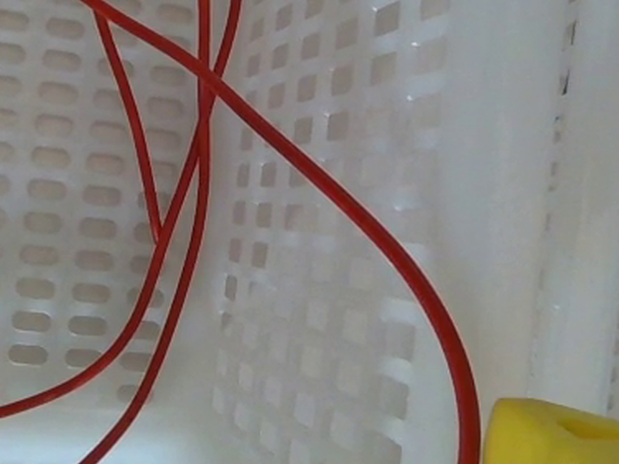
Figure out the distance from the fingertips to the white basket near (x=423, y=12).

82 mm

